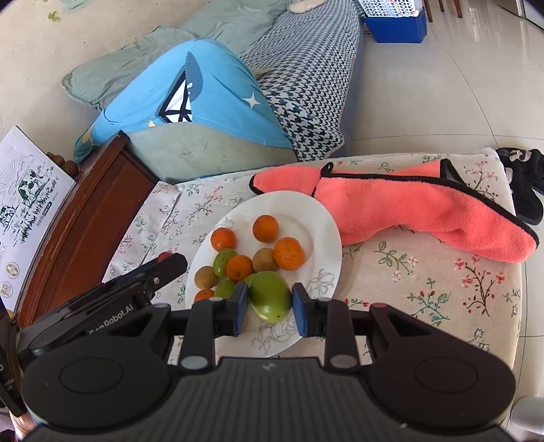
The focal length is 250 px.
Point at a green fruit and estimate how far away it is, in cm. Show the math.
Position in the image: (220, 263)
Edge pixels: (216, 275), (230, 248)
Apparent span = √((230 - 216)² + (275 - 248)²) = 30 px
Real span ≈ 3.5 cm
Distance from the camera = focal length × real span / apparent span = 250 × 3.5 / 30 = 29.2 cm
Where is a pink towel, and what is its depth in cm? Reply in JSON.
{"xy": [427, 197], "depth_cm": 18.6}
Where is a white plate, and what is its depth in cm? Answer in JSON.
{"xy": [303, 218], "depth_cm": 28.1}
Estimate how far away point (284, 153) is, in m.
0.403
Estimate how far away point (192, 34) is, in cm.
78.3
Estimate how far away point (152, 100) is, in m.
0.340
